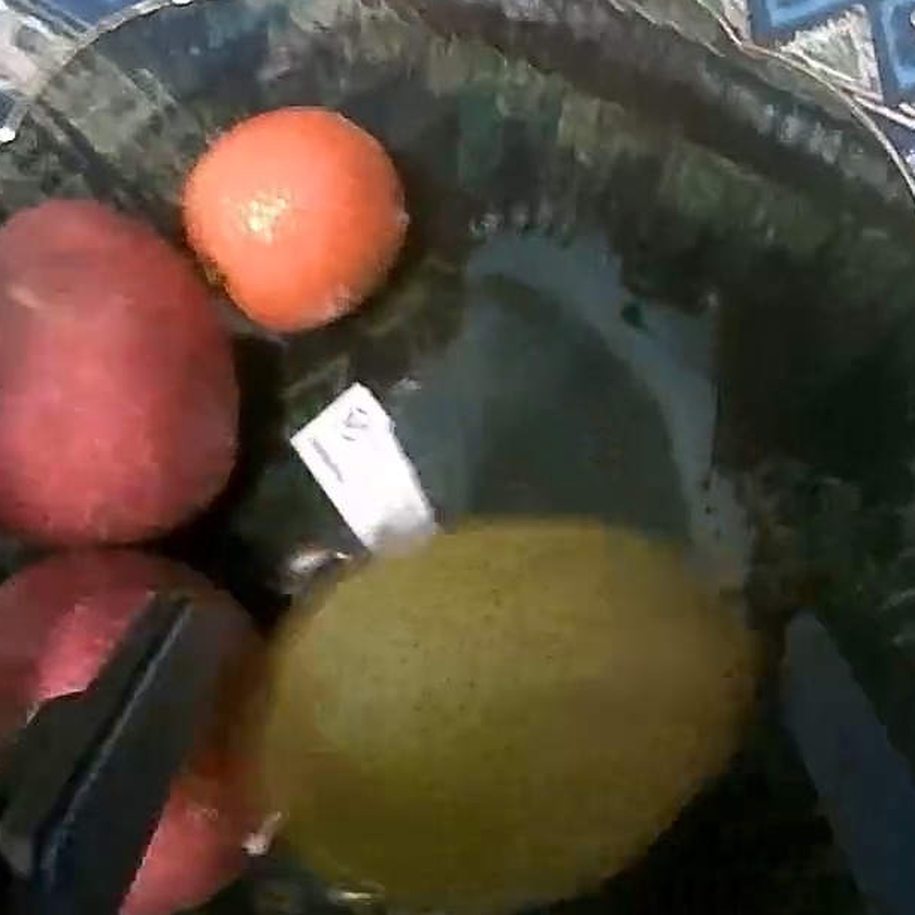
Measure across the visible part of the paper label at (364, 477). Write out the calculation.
Real span ≈ 1.9 cm
Endpoints: (330, 501), (403, 450)
Span in pixels = √((403 − 330)² + (501 − 450)²) = 89 px
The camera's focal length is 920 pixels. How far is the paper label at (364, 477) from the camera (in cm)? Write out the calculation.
Depth = focal length × real span ÷ span in pixels = 920 × 1.9 ÷ 89 = 19.6 cm
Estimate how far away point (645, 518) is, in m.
0.172
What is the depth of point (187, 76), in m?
0.229
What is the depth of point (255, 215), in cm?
17.9
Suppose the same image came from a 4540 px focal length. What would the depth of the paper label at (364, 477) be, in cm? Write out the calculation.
Depth = focal length × real span ÷ span in pixels = 4540 × 1.9 ÷ 89 = 96.9 cm
